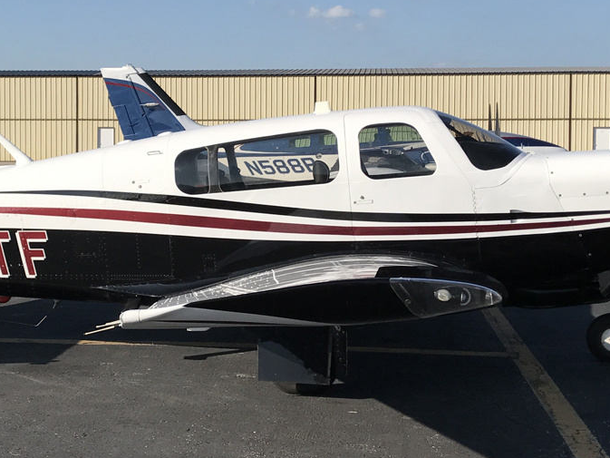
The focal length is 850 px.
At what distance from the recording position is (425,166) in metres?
6.82

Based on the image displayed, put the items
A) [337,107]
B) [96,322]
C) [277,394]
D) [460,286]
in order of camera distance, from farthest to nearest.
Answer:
[337,107] → [96,322] → [277,394] → [460,286]

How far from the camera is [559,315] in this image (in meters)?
9.70

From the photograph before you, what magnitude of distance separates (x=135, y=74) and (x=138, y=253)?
57.2 feet

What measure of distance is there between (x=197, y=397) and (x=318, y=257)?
1.44 m

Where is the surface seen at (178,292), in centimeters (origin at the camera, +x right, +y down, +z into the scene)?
(-102, 51, 675)

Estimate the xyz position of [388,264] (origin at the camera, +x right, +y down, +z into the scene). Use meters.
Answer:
(0.60, 0.26, 6.35)

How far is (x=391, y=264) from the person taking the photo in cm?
635

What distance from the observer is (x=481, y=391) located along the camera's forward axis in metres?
6.85

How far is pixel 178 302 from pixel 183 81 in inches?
1499

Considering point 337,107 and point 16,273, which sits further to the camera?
point 337,107

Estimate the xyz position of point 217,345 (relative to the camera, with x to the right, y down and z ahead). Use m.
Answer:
(-0.84, 1.12, 8.14)

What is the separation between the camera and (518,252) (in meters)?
6.89

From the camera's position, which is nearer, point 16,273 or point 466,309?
point 466,309

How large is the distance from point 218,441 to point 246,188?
6.82 ft

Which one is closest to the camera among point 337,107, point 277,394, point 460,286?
point 460,286

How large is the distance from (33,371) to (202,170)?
2266 mm

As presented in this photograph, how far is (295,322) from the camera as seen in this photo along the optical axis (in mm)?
5594

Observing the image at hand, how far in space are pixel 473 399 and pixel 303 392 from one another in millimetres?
1285

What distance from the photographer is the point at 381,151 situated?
6824 mm

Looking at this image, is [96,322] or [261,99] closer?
[96,322]

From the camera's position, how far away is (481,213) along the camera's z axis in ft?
22.4

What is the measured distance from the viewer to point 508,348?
26.9 feet
